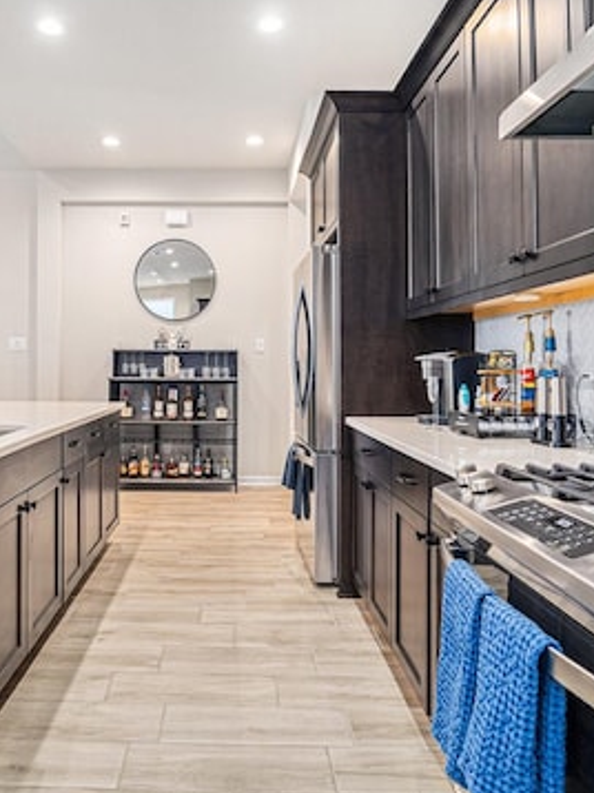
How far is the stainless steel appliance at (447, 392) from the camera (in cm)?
265.4
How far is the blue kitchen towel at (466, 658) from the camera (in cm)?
114.9
